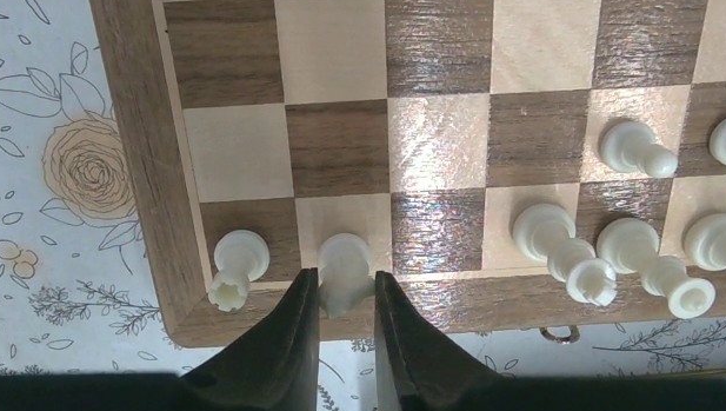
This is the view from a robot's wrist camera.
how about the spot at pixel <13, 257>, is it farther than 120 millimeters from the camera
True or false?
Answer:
True.
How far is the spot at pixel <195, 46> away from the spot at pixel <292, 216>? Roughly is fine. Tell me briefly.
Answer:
approx 58 millimeters
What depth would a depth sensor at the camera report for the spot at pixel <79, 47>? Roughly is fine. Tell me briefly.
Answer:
168 millimeters.
